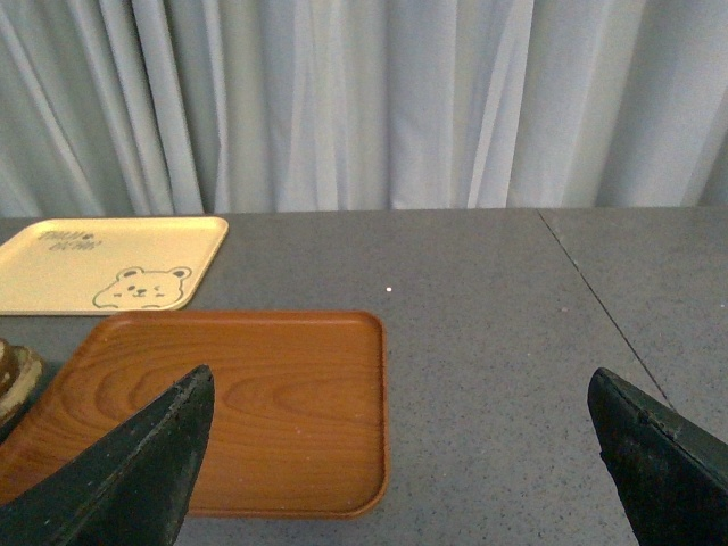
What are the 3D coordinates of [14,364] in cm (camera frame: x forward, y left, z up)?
(36.1, 28.2, -6.9)

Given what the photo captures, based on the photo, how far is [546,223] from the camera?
68.7 cm

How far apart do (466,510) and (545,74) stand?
21.43 inches

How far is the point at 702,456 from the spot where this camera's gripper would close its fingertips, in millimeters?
55

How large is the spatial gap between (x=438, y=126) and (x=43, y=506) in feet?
2.074

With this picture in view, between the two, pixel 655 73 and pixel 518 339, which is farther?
pixel 655 73

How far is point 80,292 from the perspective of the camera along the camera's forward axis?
0.547m

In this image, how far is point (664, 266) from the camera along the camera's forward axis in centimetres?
57.9

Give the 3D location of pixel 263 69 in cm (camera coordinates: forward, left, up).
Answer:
(61.6, 13.8, 28.5)

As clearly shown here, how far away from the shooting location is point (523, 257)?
1.977 ft

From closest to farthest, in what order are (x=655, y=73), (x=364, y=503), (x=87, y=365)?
(x=364, y=503), (x=87, y=365), (x=655, y=73)

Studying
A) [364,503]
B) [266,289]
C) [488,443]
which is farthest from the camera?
[266,289]

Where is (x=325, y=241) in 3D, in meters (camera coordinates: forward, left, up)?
(0.647, 0.055, 0.052)

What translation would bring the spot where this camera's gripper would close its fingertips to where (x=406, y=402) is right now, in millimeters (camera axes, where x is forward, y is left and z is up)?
(298, -29, -86)

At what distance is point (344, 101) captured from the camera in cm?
63.7

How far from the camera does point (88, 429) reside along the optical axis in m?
0.378

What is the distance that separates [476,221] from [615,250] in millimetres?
197

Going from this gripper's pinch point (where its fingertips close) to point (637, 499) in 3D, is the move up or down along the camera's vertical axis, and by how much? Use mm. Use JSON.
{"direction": "down", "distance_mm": 19}

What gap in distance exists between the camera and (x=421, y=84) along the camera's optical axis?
59.7cm

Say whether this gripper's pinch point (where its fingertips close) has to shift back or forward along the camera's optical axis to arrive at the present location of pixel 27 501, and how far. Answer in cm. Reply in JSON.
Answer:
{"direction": "back", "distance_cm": 3.8}

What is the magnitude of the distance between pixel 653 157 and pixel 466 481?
588 millimetres

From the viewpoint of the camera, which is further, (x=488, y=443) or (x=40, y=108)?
(x=40, y=108)

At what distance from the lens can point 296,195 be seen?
2.296 ft

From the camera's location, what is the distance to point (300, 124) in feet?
2.079

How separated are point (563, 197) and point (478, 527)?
1.820ft

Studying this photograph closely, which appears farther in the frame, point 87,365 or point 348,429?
point 87,365

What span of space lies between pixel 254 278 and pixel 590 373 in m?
0.392
